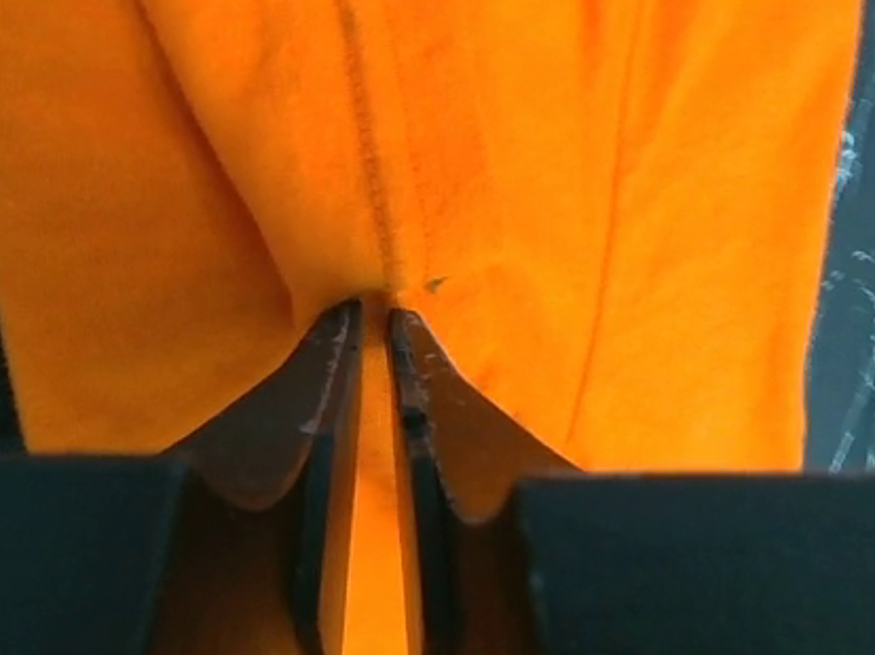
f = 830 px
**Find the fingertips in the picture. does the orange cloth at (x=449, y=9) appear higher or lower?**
higher

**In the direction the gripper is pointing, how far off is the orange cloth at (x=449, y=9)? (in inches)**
1.7 in

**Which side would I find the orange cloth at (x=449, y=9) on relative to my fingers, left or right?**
right

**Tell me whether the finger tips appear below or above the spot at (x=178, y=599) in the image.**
above

